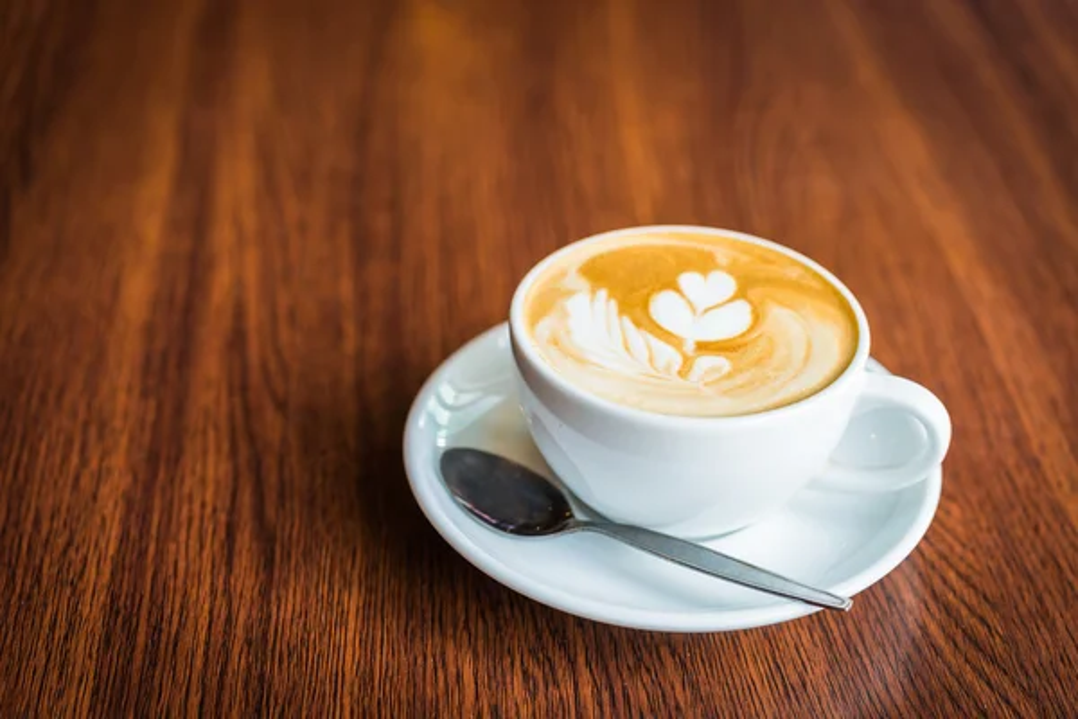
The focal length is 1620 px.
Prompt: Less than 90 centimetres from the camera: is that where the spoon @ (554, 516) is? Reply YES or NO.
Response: YES

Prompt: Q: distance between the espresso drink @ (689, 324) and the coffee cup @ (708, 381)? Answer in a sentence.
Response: Taking depth into account, the espresso drink @ (689, 324) and the coffee cup @ (708, 381) are 2.7 centimetres apart.

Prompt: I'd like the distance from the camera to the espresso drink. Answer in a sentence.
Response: From where the picture was taken, the espresso drink is about 45.3 centimetres away.

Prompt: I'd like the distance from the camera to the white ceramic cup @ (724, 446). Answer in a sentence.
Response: Relative to the camera, the white ceramic cup @ (724, 446) sits at a depth of 41.4 centimetres.

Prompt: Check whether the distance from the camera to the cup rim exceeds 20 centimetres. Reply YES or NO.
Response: YES

